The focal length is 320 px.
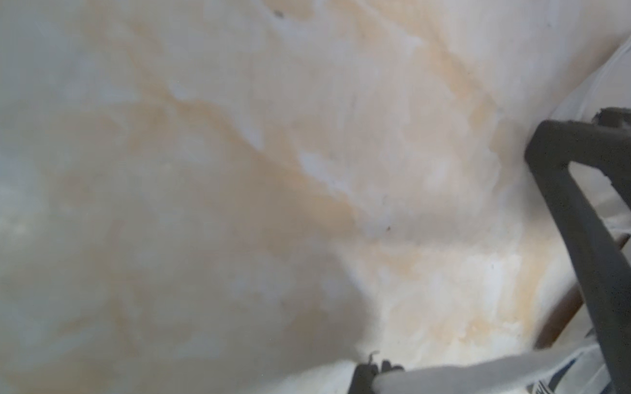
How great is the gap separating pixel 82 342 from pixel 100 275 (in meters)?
0.013

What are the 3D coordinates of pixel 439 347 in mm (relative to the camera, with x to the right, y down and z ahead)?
(45, 51, 113)

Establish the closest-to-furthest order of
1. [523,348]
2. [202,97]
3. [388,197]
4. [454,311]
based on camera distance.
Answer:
[202,97], [388,197], [454,311], [523,348]

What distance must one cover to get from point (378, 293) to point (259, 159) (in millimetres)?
51

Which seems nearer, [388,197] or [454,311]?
[388,197]

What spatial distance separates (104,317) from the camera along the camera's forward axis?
0.235ft

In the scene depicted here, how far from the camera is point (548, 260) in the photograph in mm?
125

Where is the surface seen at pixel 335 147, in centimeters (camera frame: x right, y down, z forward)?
(0.5, -1.1, 7.8)

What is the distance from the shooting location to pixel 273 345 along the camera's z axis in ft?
0.286

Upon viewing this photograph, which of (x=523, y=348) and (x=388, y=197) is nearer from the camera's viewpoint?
(x=388, y=197)

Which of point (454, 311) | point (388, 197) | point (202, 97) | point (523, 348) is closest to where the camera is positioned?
point (202, 97)

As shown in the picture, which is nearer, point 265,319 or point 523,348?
point 265,319

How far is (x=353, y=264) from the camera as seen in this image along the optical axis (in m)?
0.089

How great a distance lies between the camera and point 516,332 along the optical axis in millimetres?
130

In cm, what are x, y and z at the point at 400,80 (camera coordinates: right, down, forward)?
(2.2, -2.7, 7.9)

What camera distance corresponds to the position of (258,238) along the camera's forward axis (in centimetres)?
7.8

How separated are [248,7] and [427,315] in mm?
97

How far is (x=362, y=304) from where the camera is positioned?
9.4 centimetres

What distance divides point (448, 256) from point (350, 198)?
0.142ft

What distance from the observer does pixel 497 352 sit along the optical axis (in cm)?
12.9

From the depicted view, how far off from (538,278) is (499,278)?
1.10 inches

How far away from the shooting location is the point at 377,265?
92 millimetres

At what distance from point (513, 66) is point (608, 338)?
76mm
